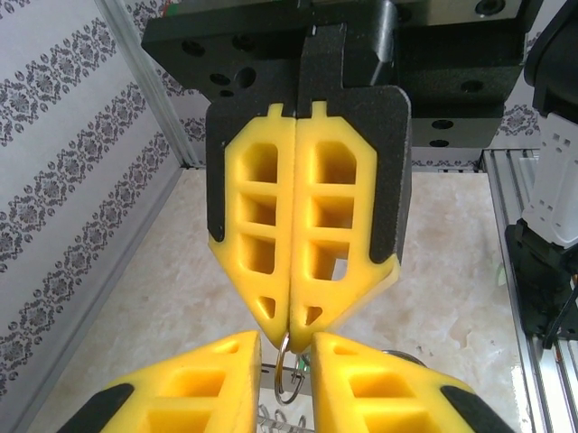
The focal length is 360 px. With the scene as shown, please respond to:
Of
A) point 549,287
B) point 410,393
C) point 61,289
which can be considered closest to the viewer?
point 410,393

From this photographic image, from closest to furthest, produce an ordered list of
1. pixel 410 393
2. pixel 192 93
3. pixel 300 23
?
pixel 410 393
pixel 300 23
pixel 192 93

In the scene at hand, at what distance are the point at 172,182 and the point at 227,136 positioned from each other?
868mm

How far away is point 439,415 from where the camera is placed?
5.7cm

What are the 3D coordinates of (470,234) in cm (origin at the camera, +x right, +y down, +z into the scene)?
(33.2, 2.8, 62.6)

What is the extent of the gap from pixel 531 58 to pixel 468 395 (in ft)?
1.130

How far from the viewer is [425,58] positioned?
3.85 inches

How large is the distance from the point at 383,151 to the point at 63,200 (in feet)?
2.335

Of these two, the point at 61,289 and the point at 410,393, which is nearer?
the point at 410,393

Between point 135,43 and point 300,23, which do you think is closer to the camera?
point 300,23

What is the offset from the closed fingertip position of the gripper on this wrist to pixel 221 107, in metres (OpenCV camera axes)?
(-0.017, -0.064, 0.000)

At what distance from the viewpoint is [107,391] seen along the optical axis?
0.207ft

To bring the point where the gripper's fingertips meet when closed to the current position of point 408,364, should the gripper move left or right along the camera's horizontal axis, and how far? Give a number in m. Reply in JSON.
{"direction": "right", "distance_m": 0.025}

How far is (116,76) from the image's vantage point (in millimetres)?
746

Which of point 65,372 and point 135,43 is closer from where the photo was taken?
point 65,372

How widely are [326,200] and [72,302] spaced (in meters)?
0.732

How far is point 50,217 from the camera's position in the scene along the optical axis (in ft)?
2.047

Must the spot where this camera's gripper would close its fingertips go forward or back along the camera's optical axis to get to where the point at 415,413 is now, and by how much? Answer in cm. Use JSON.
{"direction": "back", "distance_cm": 3.4}

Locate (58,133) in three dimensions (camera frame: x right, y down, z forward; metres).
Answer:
(-0.402, -0.155, 0.630)

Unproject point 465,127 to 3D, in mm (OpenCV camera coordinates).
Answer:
(60, -30, 116)

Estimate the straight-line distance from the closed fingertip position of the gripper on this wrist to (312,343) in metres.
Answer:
0.009

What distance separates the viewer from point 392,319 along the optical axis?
55.2 cm

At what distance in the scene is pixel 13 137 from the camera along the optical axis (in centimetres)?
55.8

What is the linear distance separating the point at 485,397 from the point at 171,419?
52.5 cm

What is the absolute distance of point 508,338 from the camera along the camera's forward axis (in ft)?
1.635

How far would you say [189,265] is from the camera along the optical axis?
709 millimetres

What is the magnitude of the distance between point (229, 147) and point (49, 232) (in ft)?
2.184
